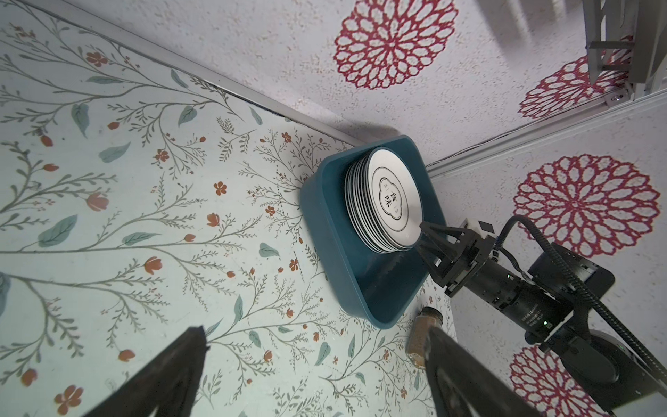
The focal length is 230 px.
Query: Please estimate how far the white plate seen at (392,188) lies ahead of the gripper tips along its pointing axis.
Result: 36.8 centimeters
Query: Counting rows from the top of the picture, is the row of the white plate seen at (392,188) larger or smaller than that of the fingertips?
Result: smaller
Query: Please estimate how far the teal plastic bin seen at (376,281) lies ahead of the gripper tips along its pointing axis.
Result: 26.7 centimeters
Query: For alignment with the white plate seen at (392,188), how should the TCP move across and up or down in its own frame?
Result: 16.3 centimeters right, 9.0 centimeters down
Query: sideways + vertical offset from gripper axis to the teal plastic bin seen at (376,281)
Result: 12.1 centimeters right, 22.4 centimeters down
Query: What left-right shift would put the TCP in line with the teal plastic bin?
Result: 12.1 centimeters right
